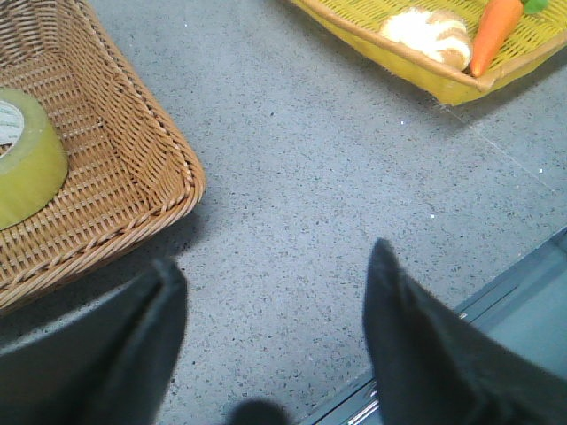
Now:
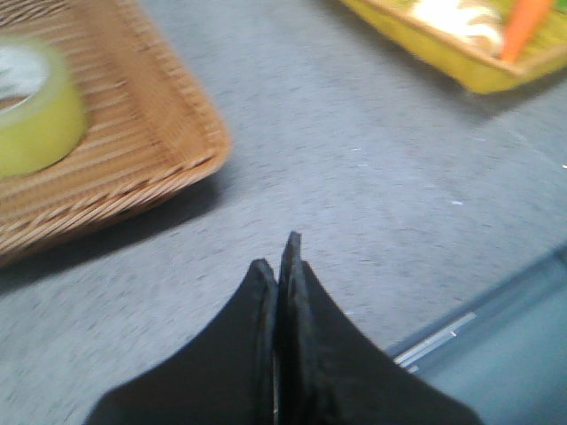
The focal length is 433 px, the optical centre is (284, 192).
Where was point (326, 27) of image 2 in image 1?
[300, 47]
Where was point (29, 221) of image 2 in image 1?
[10, 281]
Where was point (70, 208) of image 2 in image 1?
[49, 264]
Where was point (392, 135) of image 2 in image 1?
[367, 153]
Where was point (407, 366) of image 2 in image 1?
hidden
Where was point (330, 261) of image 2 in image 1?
[310, 286]
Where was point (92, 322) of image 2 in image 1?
hidden
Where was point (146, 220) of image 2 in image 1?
[131, 259]
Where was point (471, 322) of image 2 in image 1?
hidden
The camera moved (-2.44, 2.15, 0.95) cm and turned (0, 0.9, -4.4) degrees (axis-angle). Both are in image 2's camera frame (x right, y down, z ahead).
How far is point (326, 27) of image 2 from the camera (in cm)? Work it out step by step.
In image 1: (300, 47)
Lens distortion: small
With the camera's turn undone = (300, 47) rotated by (0, -0.9, 4.4) degrees = (304, 48)
Parallax in x = 304 - 326 = -22 px
Pixels from centre = 304 - 284 = 20 px
Depth = (focal length * move right - pixels from centre * move ahead) / parallax = (433 * (-2.44) - 20 * 0.95) / (-22) = (-1056.52 - 19) / (-22) = -1075.52 / (-22) = 48.9 cm
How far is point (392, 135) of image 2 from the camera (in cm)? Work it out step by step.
In image 1: (367, 153)
Lens distortion: small
With the camera's turn undone = (367, 153) rotated by (0, -0.9, 4.4) degrees = (363, 159)
Parallax in x = 363 - 392 = -29 px
Pixels from centre = 363 - 284 = 79 px
Depth = (focal length * move right - pixels from centre * move ahead) / parallax = (433 * (-2.44) - 79 * 0.95) / (-29) = (-1056.52 - 75.05) / (-29) = -1131.57 / (-29) = 39.0 cm
